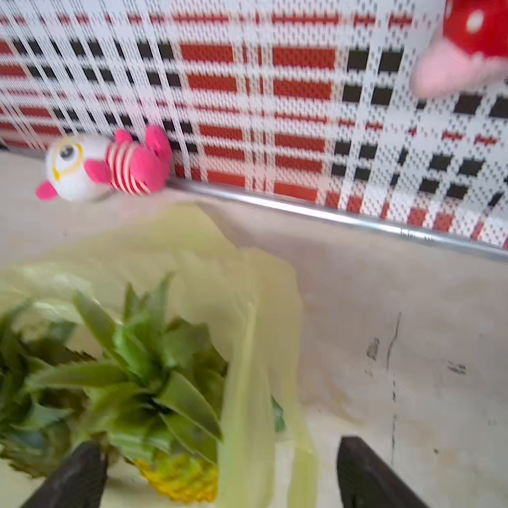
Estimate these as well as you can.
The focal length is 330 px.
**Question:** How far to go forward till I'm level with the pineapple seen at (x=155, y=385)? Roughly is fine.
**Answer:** 7 centimeters

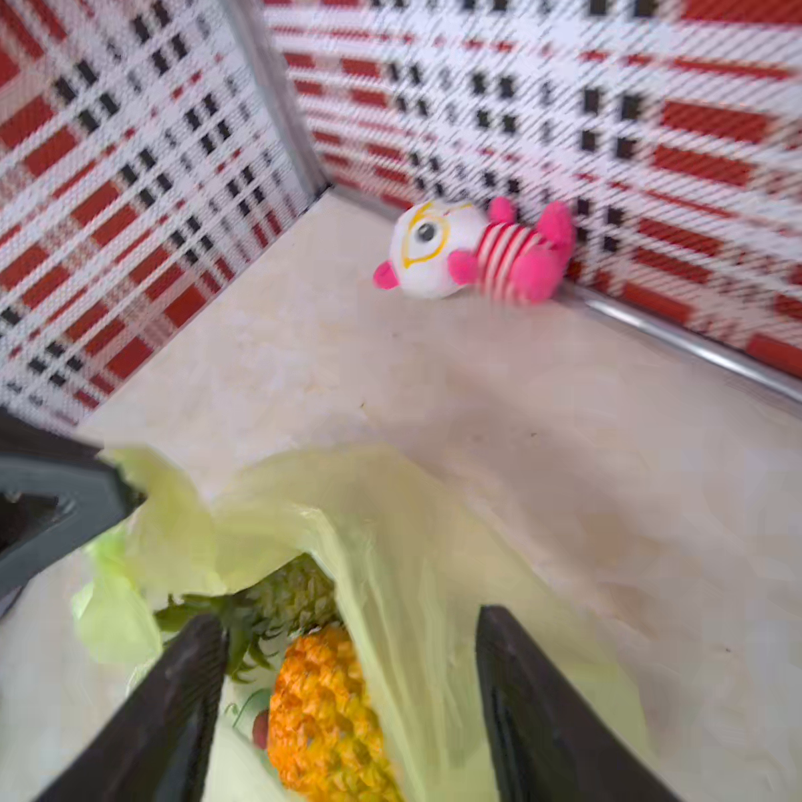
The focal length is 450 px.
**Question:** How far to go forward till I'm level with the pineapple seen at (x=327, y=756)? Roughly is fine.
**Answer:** 9 centimeters

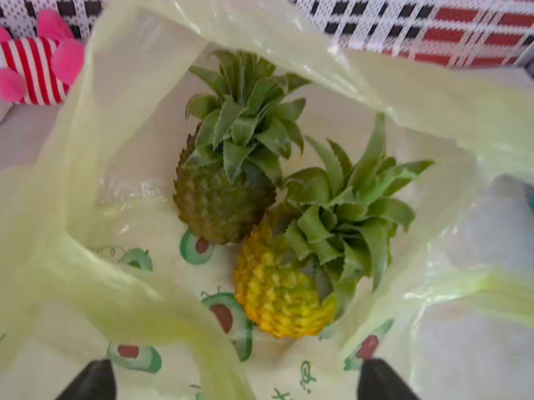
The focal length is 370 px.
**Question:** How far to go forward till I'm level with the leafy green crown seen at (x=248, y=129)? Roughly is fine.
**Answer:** 16 centimeters

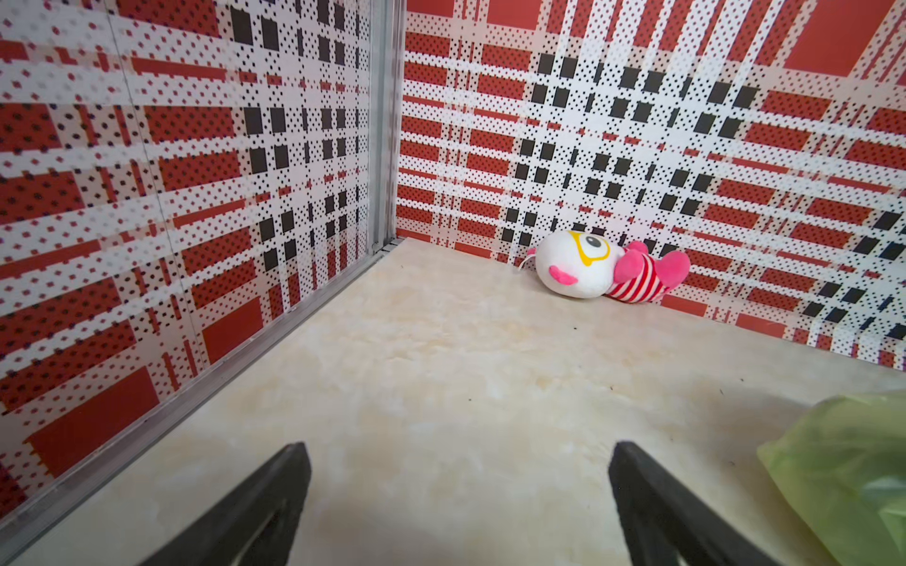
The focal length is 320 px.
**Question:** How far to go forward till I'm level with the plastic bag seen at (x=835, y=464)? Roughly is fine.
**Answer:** 6 centimeters

